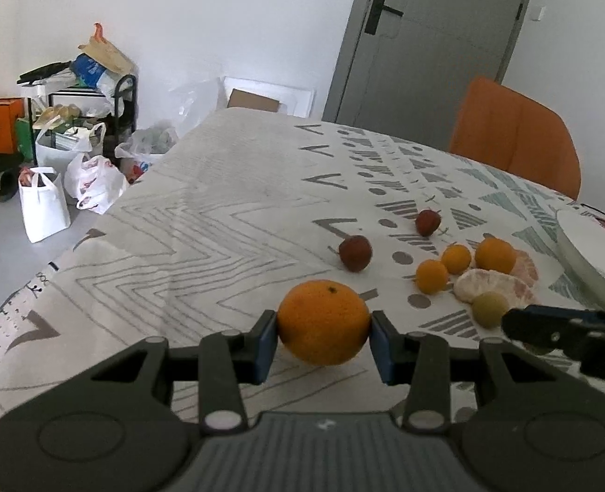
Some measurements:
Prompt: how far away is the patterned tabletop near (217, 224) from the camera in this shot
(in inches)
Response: Maybe 10.0 in.

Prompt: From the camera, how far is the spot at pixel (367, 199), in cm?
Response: It's 32.8 cm away.

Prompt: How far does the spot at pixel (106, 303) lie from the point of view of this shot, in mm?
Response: Roughly 174 mm.

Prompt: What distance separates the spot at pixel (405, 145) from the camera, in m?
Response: About 0.523 m from the camera.

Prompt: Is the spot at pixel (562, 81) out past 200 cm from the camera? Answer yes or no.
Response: No.

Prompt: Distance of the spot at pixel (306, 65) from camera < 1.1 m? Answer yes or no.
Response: No.

